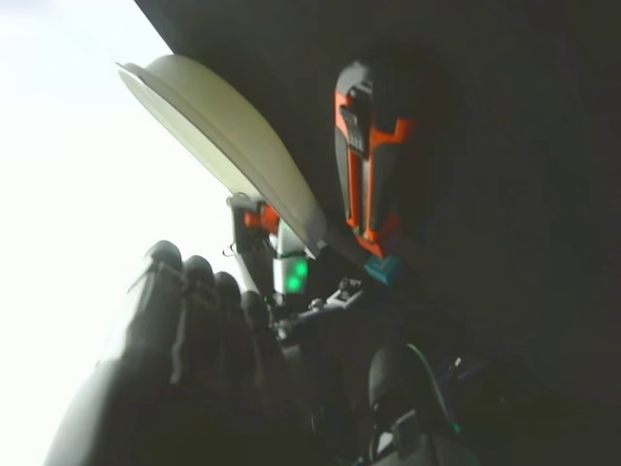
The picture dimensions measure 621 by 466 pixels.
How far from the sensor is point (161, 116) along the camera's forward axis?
320 mm

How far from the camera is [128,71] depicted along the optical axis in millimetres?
208

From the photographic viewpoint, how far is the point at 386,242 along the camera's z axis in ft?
0.70

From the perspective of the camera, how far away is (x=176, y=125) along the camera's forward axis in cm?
34.1
